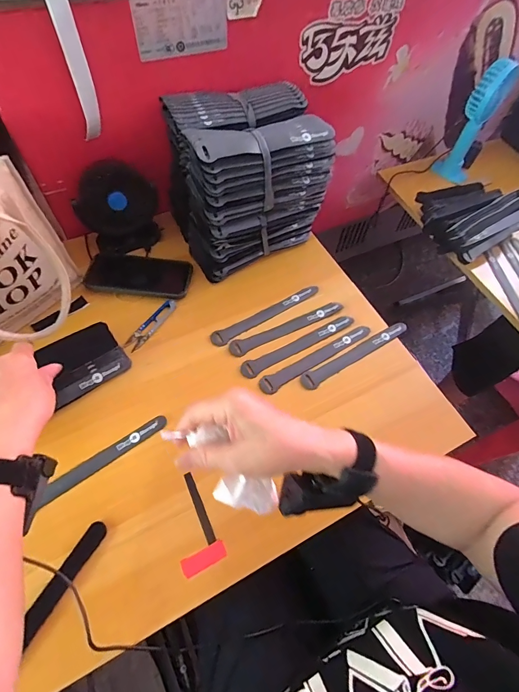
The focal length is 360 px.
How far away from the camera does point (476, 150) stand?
2.718 ft

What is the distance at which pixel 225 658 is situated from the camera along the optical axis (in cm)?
41.9

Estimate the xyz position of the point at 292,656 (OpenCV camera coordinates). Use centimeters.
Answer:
(3.7, 35.1, 40.7)

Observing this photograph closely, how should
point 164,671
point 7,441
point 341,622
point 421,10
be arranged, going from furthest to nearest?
point 164,671 → point 421,10 → point 341,622 → point 7,441

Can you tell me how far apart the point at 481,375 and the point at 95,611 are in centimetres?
117.8

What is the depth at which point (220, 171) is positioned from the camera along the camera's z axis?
18.39 inches

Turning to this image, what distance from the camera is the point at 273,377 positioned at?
519mm

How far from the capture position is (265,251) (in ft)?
2.00

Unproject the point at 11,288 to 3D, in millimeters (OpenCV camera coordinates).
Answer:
(-318, -73, 461)

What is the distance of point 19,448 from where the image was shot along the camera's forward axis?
324mm

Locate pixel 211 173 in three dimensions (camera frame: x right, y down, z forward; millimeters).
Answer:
(-62, -222, 463)

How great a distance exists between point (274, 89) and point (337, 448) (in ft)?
1.73

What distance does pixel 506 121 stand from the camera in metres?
0.95

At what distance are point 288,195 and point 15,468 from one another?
0.48m

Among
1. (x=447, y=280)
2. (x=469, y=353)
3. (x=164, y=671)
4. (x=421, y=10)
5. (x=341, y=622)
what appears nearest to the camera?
(x=341, y=622)

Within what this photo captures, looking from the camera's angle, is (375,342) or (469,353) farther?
(469,353)

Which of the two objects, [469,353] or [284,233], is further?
[469,353]

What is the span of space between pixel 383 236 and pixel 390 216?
0.08m

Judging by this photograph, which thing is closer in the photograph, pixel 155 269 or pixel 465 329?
pixel 155 269

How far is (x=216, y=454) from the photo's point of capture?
29.7cm

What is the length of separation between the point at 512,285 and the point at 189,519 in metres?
0.71

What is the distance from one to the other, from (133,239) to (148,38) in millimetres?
279

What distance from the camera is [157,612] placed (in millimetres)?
379
